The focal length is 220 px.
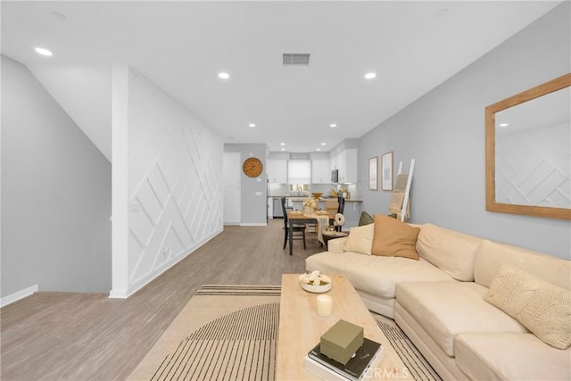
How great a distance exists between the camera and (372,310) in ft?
7.39

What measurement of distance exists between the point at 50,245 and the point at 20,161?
1120mm

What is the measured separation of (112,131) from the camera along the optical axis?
262 cm

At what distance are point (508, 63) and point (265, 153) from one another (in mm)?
5713

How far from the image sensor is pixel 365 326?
135cm

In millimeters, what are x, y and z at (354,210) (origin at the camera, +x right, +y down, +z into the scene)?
(2063, 586, 6664)

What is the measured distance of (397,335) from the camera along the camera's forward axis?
75.3 inches

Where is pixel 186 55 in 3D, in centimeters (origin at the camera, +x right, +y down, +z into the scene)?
(-107, -146, 241)

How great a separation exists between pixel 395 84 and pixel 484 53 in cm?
93

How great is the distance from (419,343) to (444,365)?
26 centimetres

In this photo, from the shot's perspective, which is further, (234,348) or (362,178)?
(362,178)

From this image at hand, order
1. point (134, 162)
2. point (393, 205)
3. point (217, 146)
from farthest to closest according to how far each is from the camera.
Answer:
point (217, 146) → point (393, 205) → point (134, 162)

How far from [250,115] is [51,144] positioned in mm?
2919

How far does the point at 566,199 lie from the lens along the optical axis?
1625 mm

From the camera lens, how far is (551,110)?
68.2 inches

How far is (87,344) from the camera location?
1815 millimetres

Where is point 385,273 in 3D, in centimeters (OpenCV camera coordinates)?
(97, 80, 216)

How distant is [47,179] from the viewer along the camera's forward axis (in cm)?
286

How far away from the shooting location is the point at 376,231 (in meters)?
2.81

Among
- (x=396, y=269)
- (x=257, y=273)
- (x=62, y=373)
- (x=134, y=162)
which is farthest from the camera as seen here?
(x=257, y=273)

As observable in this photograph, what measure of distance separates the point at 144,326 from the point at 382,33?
136 inches

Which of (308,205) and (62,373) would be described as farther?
(308,205)

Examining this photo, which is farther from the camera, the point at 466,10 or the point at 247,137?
the point at 247,137
